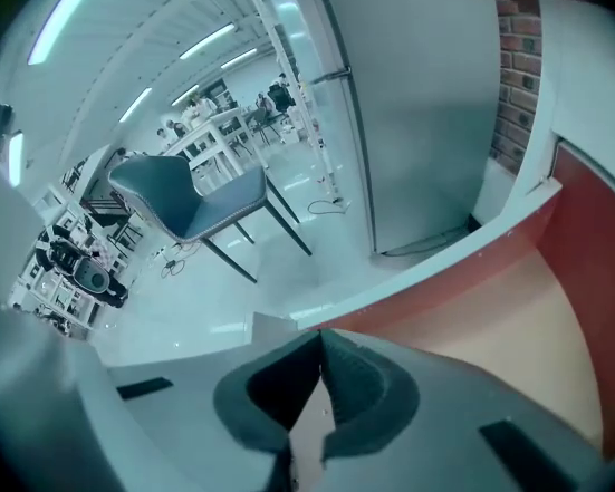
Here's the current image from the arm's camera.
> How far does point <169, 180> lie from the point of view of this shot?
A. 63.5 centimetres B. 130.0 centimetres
A
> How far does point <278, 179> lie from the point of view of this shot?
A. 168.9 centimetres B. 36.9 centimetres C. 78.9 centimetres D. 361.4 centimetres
A
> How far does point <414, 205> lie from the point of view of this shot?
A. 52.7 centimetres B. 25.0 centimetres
A
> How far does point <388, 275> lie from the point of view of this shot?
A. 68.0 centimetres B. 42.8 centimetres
A
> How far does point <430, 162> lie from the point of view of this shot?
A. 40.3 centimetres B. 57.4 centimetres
A
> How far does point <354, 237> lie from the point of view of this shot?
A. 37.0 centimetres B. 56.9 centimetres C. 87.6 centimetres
C
